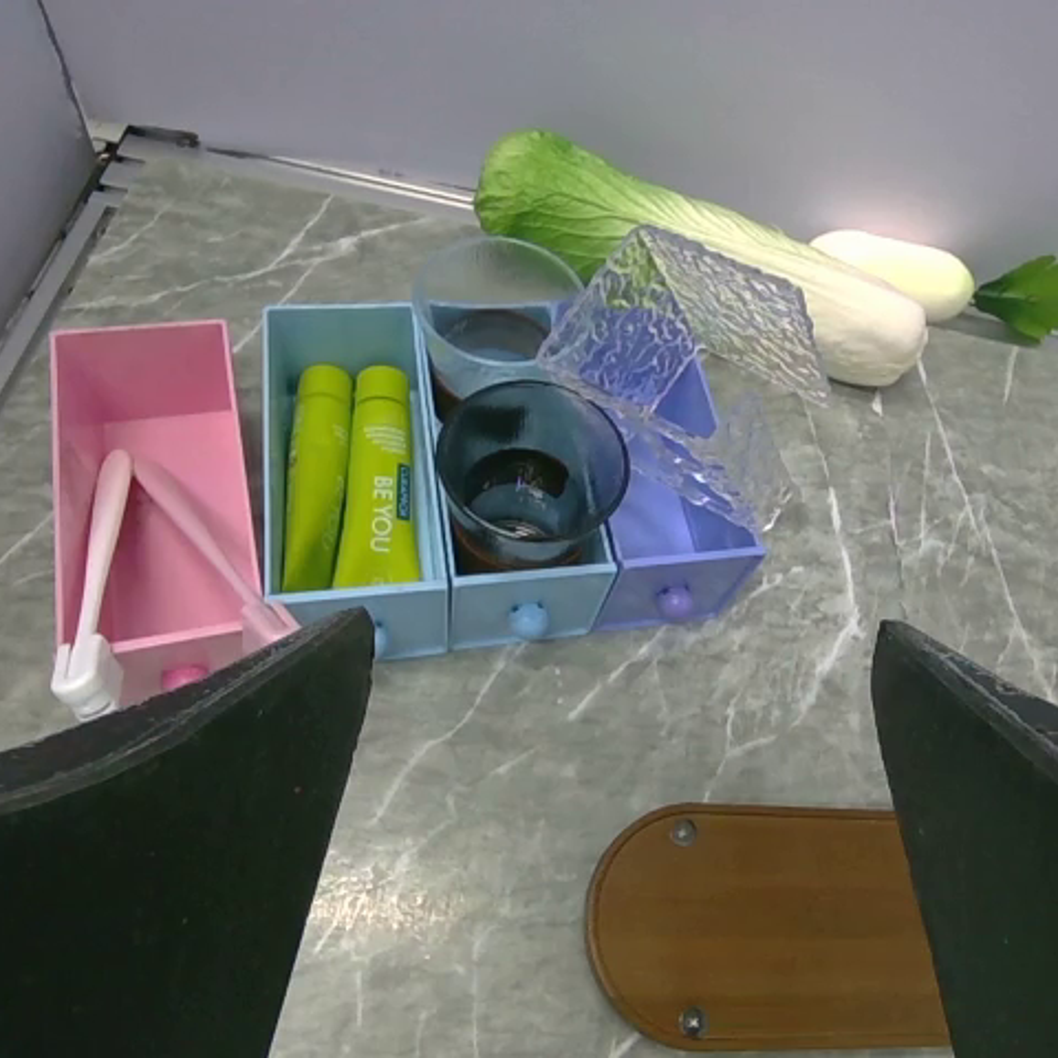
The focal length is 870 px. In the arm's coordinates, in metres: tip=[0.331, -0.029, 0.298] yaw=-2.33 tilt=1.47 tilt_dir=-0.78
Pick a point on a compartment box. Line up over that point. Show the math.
Compartment box: at (344, 336)
Where the gripper would land: (481, 915)
Offset right in the picture ~ -0.110 m
Offset up in the picture ~ 0.266 m
Picture right, in the arm's axes = (cos(yaw), sin(yaw)) = (cos(-2.33), sin(-2.33)) = (-0.688, -0.725)
Picture up, in the arm's axes = (-sin(yaw), cos(yaw)) = (0.725, -0.688)
Move = offset right * picture right + offset up * picture up = -0.110 * (-0.688, -0.725) + 0.266 * (0.725, -0.688) = (0.269, -0.103) m
Target = tip + move = (0.331, -0.029) + (0.269, -0.103) = (0.600, -0.132) m
Length of the move = sqrt(0.269**2 + (-0.103)**2) = 0.288 m
Lined up already (within 0.02 m)? 0.288 >= 0.02, so no
